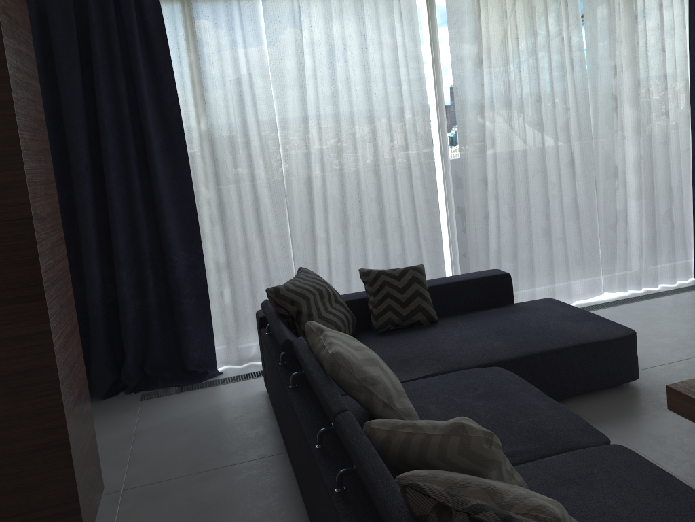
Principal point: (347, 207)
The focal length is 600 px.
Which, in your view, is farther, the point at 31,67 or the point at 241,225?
the point at 241,225

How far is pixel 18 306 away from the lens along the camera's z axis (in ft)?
7.12

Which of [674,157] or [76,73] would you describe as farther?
[674,157]

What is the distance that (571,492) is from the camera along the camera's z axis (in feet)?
5.92

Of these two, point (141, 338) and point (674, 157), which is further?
point (674, 157)

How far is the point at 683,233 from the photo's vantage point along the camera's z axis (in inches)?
193

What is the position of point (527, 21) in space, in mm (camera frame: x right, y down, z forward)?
(1316, -1362, 4394)

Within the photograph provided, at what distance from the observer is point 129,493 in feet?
8.71

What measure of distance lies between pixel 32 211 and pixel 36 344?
0.48 m

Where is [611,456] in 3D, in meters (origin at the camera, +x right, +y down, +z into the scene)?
(0.88, 0.83, 1.99)

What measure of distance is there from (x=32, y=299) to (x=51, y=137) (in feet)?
5.88

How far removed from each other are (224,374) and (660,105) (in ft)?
12.7

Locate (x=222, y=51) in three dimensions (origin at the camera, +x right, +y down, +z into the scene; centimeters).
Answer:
(-82, -102, 394)

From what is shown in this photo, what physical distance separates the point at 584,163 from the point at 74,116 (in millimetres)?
3613

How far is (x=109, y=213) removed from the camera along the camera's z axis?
3.73m

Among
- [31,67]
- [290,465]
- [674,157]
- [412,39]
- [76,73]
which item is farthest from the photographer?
[674,157]

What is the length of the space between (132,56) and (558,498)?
3.28 metres

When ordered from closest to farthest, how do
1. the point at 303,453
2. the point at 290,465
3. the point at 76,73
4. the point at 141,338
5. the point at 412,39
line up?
the point at 303,453 < the point at 290,465 < the point at 76,73 < the point at 141,338 < the point at 412,39

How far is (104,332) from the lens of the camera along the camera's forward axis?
3.78m

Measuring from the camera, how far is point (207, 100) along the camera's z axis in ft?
12.7

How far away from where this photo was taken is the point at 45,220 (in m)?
2.33

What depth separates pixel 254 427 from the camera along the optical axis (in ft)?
10.4

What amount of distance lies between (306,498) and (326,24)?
9.66ft
